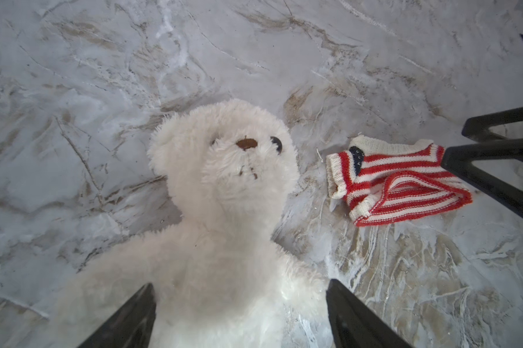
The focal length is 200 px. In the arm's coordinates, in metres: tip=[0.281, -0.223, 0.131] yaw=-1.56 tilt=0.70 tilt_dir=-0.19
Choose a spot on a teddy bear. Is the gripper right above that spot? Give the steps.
Teddy bear: pixel (227, 280)
Where the gripper would land: (228, 276)
Offset right in the picture ≈ -0.001 m
Offset up in the picture ≈ -0.003 m
Picture right, in the arm's axes = (cos(yaw), sin(yaw)) = (cos(-1.56), sin(-1.56)) = (0.011, -1.000)
Picture up, in the arm's axes = (-sin(yaw), cos(yaw)) = (1.000, 0.011)
Move = offset right × picture right + offset up × picture up = -0.001 × (0.011, -1.000) + (-0.003) × (1.000, 0.011) = (-0.003, 0.001) m
Target = tip + move = (0.281, -0.223) + (-0.003, 0.001) = (0.278, -0.222) m
Distance to move = √((-0.003)² + 0.001²) = 0.003 m
Lined up (within 0.02 m)? 0.003 < 0.02, so yes
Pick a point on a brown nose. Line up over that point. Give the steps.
Brown nose: pixel (247, 144)
Where the gripper would land: (228, 276)
Offset right in the picture ≈ 0.009 m
Offset up in the picture ≈ 0.081 m
Picture right, in the arm's axes = (cos(yaw), sin(yaw)) = (cos(-1.56), sin(-1.56)) = (0.011, -1.000)
Picture up, in the arm's axes = (-sin(yaw), cos(yaw)) = (1.000, 0.011)
Move = offset right × picture right + offset up × picture up = 0.009 × (0.011, -1.000) + 0.081 × (1.000, 0.011) = (0.081, -0.008) m
Target = tip + move = (0.281, -0.223) + (0.081, -0.008) = (0.362, -0.231) m
Distance to move = √(0.081² + (-0.008)²) = 0.081 m
Lined up already (within 0.02 m)? 0.081 ≥ 0.02, so no
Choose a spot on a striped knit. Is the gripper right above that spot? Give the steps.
Striped knit: pixel (394, 185)
Where the gripper would land: (228, 276)
Offset right in the picture ≈ 0.218 m
Offset up in the picture ≈ 0.079 m
Picture right, in the arm's axes = (cos(yaw), sin(yaw)) = (cos(-1.56), sin(-1.56)) = (0.011, -1.000)
Picture up, in the arm's axes = (-sin(yaw), cos(yaw)) = (1.000, 0.011)
Move = offset right × picture right + offset up × picture up = 0.218 × (0.011, -1.000) + 0.079 × (1.000, 0.011) = (0.081, -0.217) m
Target = tip + move = (0.281, -0.223) + (0.081, -0.217) = (0.362, -0.440) m
Distance to move = √(0.081² + (-0.217)²) = 0.232 m
Lined up (within 0.02 m)? 0.232 ≥ 0.02, so no
